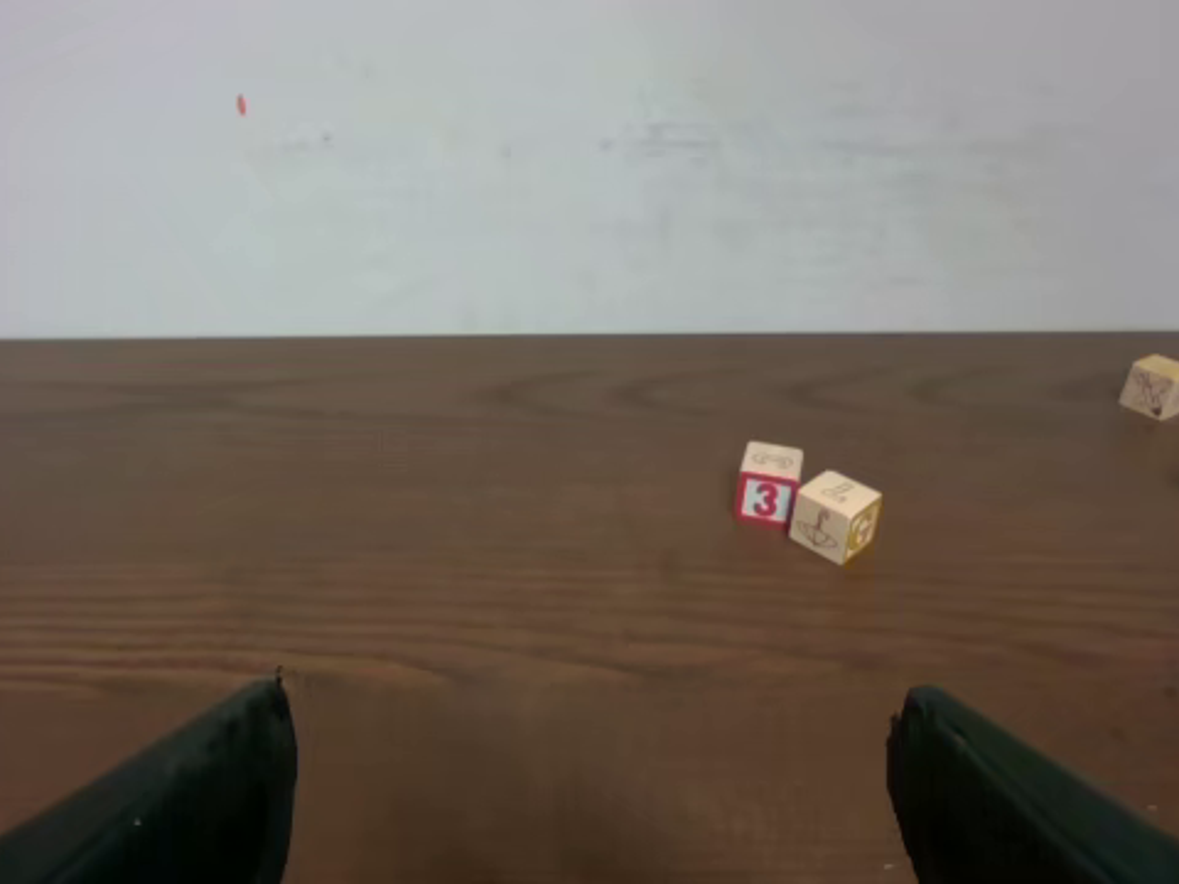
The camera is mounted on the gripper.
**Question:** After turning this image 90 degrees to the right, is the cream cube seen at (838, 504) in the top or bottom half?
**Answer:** Bottom

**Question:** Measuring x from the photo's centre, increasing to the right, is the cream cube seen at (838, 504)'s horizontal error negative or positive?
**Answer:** Positive

